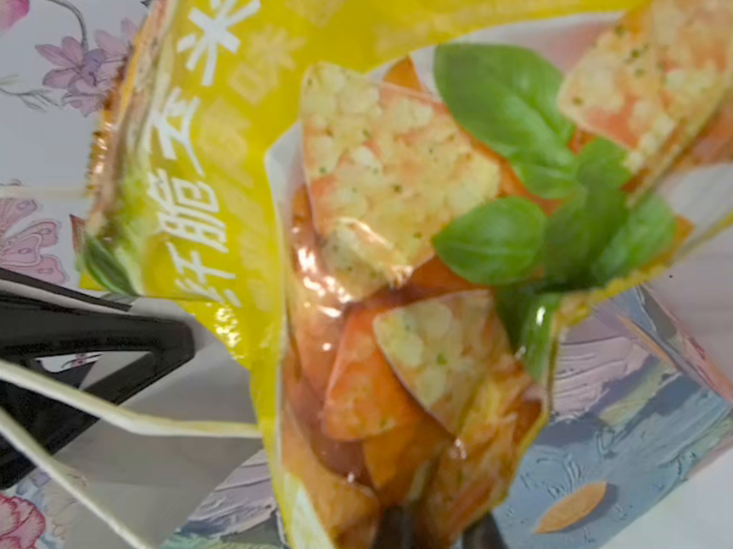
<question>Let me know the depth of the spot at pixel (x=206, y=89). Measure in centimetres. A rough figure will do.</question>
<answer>11 centimetres.</answer>
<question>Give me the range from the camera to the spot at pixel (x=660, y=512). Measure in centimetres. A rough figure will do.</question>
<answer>32 centimetres.</answer>
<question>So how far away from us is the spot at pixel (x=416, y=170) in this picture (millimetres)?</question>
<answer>84 millimetres.</answer>
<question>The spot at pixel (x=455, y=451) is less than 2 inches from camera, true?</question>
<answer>Nope.</answer>
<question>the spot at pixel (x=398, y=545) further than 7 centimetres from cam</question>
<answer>Yep.</answer>
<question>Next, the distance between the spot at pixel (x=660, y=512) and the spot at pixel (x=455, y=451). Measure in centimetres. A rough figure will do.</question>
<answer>29 centimetres.</answer>
